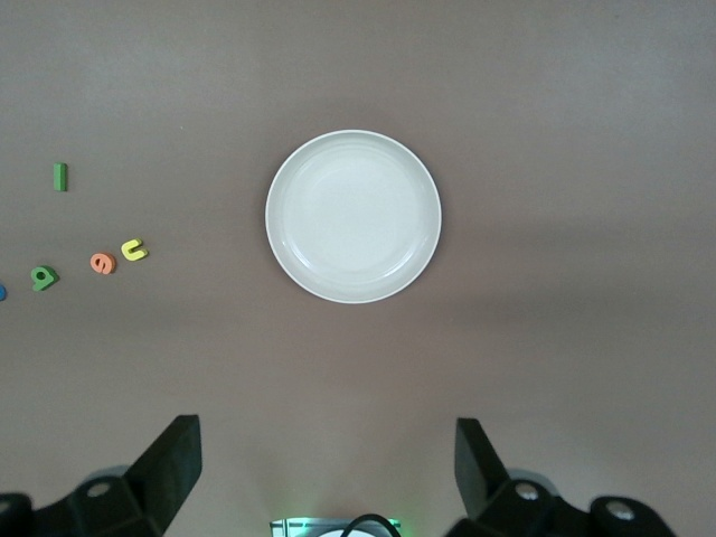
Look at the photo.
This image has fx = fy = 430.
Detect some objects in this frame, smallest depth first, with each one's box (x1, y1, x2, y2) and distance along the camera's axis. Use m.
- white plate: [265, 130, 441, 303], 0.508 m
- orange letter: [91, 252, 116, 274], 0.524 m

